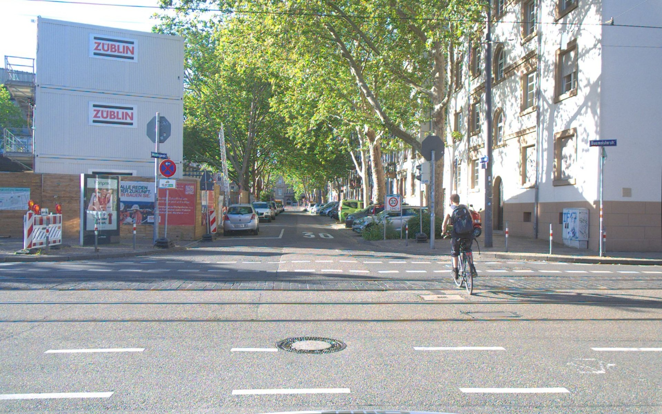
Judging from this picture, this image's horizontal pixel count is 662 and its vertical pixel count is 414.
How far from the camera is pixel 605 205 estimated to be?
1908 centimetres

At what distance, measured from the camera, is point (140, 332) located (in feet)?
22.1

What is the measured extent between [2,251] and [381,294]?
43.5 feet

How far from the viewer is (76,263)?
15.0 m

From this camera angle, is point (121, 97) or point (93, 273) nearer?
point (93, 273)

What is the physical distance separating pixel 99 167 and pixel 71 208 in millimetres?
2447

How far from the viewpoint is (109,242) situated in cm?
1969

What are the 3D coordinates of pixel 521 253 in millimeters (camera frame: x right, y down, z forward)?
(5986, 1517, 17976)

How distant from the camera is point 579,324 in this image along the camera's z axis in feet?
24.7

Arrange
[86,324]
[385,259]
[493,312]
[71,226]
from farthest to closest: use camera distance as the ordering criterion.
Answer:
1. [71,226]
2. [385,259]
3. [493,312]
4. [86,324]

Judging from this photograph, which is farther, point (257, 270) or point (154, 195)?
point (154, 195)

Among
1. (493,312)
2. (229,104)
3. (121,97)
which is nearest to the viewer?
(493,312)

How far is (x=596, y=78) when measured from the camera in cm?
1945

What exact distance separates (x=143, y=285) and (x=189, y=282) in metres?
0.92

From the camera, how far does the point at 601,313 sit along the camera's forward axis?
27.6ft

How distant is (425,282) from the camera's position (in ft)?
38.1

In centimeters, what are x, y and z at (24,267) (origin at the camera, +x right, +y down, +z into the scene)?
(-779, 151, 1390)

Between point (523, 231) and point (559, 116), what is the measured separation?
5.60 metres

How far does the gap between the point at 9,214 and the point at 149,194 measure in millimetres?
5337

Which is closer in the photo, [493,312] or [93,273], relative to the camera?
[493,312]

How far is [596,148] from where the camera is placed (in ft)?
63.6

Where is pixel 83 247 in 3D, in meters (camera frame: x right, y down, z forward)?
(-8.51, 1.39, 18.75)

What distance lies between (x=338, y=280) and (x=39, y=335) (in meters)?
6.51
